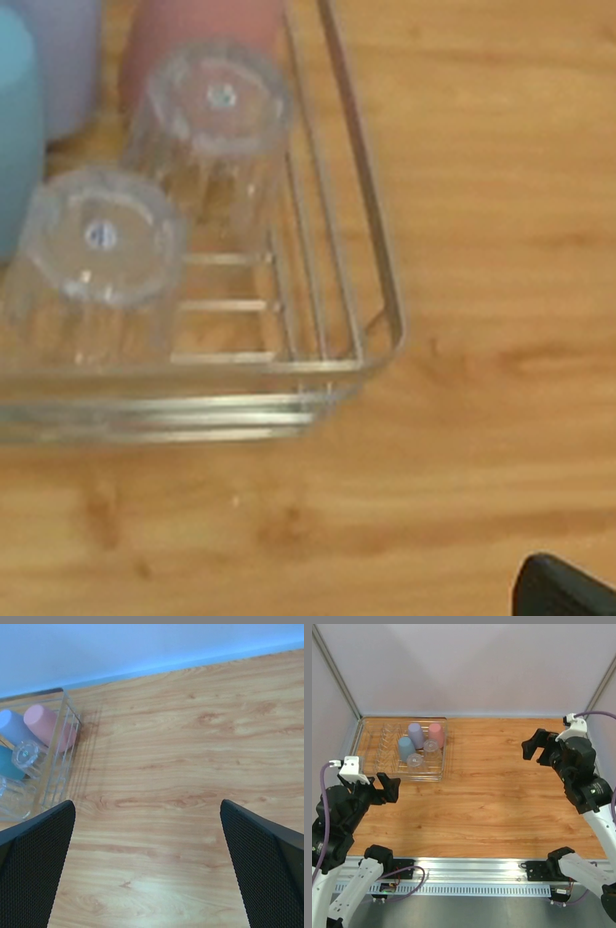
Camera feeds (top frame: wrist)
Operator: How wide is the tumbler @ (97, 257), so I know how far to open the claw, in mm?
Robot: I'd say 64 millimeters.
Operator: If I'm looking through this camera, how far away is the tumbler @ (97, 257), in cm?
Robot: Somewhere near 40.2 centimeters.
